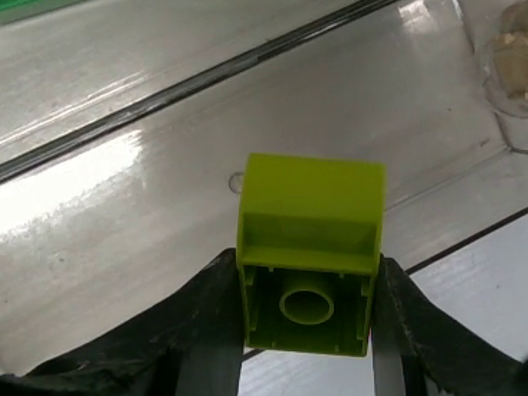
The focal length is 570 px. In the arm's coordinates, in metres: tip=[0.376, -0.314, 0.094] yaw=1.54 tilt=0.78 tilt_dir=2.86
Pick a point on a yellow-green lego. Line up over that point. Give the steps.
Yellow-green lego: at (310, 255)
Spot straight below the gripper: (307, 267)
Error right in the picture ≈ -0.003 m
Error up in the picture ≈ 0.008 m
Picture right, in the arm's axes = (cos(yaw), sin(yaw)) = (cos(1.54), sin(1.54)) = (0.031, 1.000)
Picture up, in the arm's axes = (-sin(yaw), cos(yaw)) = (-1.000, 0.031)
Move = error right * picture right + error up * picture up = -0.003 * (0.031, 1.000) + 0.008 * (-1.000, 0.031) = (-0.008, -0.003) m
Goal = tip + move = (0.376, -0.314) + (-0.008, -0.003) = (0.368, -0.317) m
Length of the move = sqrt((-0.008)^2 + (-0.003)^2) = 0.009 m
Already lined up (within 0.02 m)? 0.009 < 0.02, so yes
